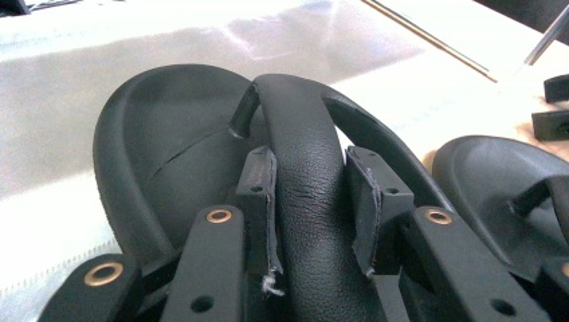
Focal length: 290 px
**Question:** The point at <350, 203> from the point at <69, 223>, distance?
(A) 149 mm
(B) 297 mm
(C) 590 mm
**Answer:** A

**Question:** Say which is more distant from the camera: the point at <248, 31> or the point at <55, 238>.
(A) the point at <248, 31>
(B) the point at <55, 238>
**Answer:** A

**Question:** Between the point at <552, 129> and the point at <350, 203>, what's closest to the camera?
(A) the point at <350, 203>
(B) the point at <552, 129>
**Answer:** A

